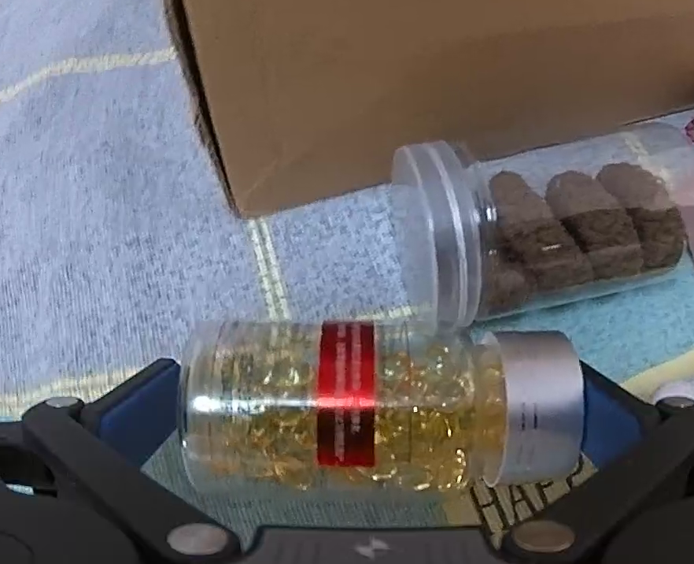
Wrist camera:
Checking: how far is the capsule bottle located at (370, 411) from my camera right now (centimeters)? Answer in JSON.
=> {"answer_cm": 11.8}
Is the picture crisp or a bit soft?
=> A bit soft and grainy
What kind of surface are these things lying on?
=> A patterned cloth with pale yellow lines
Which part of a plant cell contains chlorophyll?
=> The chloroplasts
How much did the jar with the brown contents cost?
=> Can't tell from the photo
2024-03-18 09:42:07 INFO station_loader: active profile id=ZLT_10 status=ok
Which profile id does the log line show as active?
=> The active profile id is ZLT_10.
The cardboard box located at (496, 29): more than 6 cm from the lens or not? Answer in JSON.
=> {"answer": true}
